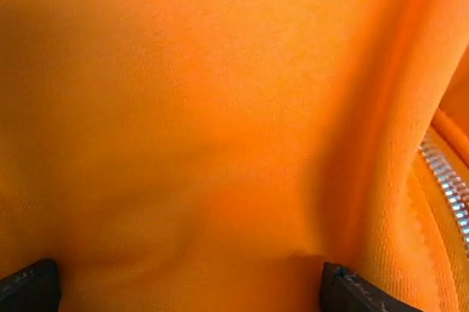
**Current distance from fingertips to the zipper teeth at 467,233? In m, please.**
0.086

